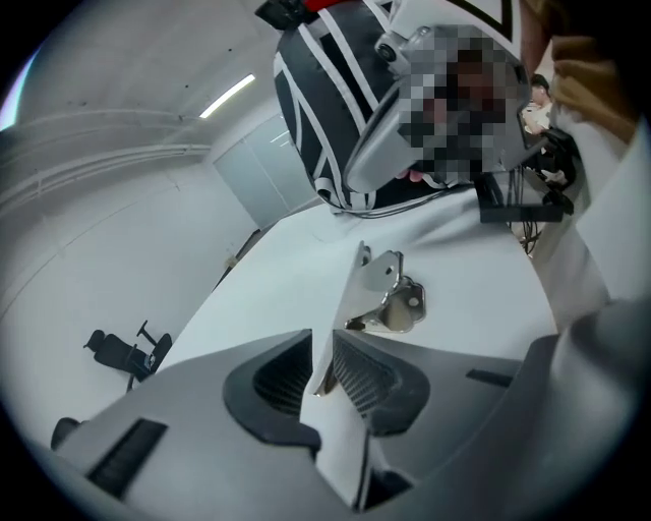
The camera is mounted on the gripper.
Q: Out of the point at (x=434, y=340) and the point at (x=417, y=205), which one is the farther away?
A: The point at (x=417, y=205)
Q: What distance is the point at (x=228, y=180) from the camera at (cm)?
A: 366 cm
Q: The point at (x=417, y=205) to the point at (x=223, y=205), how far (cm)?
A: 460 cm
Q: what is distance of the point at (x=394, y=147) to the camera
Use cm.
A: 8 cm
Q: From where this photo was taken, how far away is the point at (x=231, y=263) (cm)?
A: 302 cm
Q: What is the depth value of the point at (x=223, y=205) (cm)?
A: 357 cm
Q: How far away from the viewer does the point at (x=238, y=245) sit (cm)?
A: 363 cm
